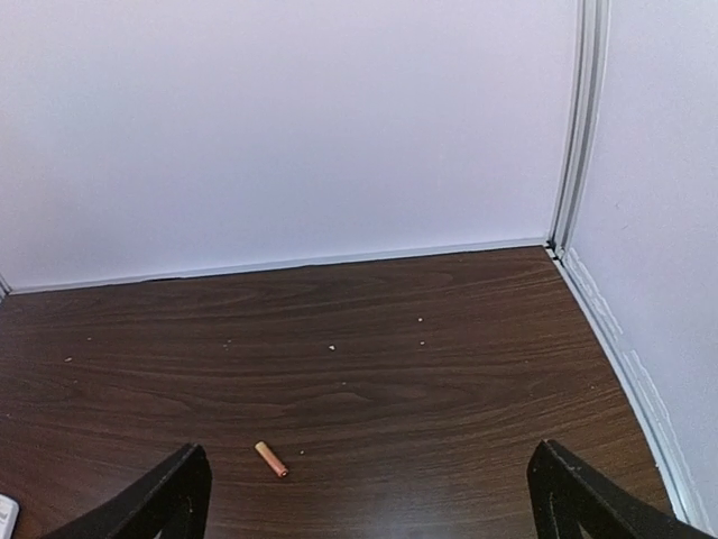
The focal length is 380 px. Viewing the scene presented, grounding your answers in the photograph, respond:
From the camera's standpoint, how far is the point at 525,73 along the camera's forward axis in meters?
0.431

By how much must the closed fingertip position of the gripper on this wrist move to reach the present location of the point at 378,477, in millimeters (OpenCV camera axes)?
(11, 139, 223)

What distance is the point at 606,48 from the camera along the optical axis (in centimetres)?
37.4

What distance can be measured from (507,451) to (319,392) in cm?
20.6

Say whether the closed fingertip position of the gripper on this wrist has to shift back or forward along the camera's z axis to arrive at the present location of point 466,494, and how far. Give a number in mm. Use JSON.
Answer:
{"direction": "forward", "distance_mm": 199}

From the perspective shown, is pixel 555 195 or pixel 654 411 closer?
pixel 654 411

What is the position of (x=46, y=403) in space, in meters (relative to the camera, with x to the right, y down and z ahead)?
(-0.449, 0.192, 0.382)

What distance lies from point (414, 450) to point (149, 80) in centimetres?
55.1

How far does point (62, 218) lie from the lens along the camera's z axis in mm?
530

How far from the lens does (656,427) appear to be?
299 millimetres

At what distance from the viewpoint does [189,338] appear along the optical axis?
0.473 m

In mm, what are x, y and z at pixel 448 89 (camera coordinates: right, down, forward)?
(108, -229, 448)

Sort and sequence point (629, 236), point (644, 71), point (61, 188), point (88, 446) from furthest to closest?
point (61, 188) > point (629, 236) > point (88, 446) > point (644, 71)

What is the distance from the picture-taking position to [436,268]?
21.23 inches

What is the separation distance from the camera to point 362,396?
387 mm

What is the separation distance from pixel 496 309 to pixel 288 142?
1.149 ft

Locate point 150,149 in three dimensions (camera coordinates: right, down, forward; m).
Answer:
(-0.311, -0.170, 0.477)

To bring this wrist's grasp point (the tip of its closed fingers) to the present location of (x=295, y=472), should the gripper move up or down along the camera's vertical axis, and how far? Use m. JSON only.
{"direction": "down", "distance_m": 0.141}

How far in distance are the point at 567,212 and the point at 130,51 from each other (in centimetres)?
68.5

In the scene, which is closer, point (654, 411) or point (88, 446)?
point (654, 411)

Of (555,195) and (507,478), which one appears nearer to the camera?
(507,478)

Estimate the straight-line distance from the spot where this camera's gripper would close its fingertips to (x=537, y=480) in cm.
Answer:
4.7

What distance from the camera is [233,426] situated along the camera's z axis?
367 mm

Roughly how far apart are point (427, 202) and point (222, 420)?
400 mm

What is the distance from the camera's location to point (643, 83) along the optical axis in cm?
32.5

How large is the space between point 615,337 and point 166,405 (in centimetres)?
56.2

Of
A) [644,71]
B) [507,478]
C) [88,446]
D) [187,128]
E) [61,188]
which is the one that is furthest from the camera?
[61,188]
